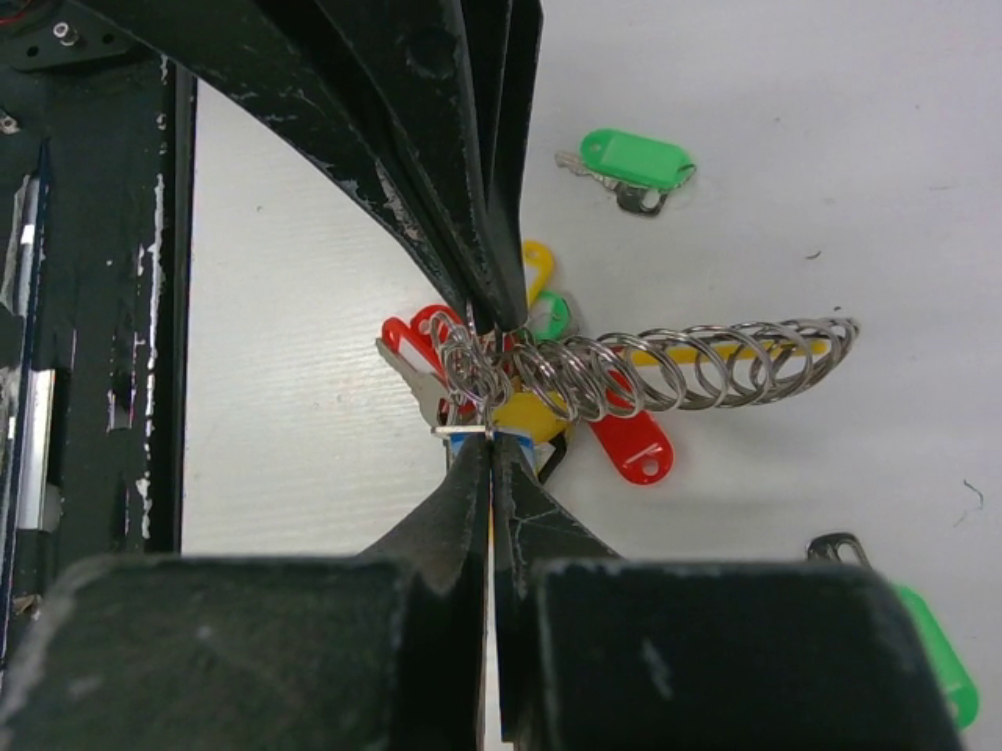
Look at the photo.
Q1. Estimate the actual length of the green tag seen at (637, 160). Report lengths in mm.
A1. approximately 49 mm

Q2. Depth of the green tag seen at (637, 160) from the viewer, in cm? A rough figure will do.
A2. approximately 26 cm

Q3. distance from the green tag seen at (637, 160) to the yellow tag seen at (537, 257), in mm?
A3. approximately 59 mm

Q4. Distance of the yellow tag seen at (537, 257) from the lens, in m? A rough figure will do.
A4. approximately 0.26 m

